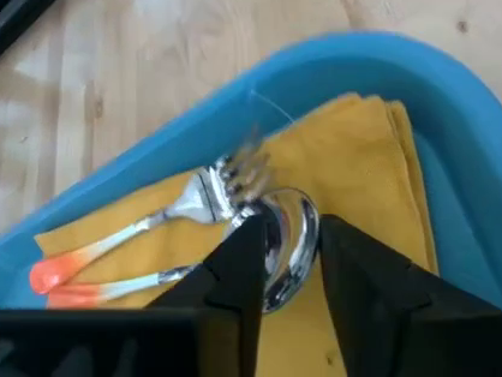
Which would a lidar pulse from the camera bounce back from sooner: the fork at <167, 215> or the spoon at <290, 244>?
The spoon
Would cropping away the right half of the photo leave the part of the yellow napkin at <371, 173> in it?
No
Consider two statements: the fork at <167, 215> is to the right of the spoon at <290, 244>, and the fork at <167, 215> is to the left of the spoon at <290, 244>. Which statement fails, the first claim or the second claim?
The first claim
If a wiper moved rightward across the whole photo, which would it pass later, the spoon at <290, 244> or the fork at <167, 215>?
The spoon
Viewed in portrait after a clockwise quarter-turn, does the yellow napkin at <371, 173> lie toward the bottom or top?
Bottom
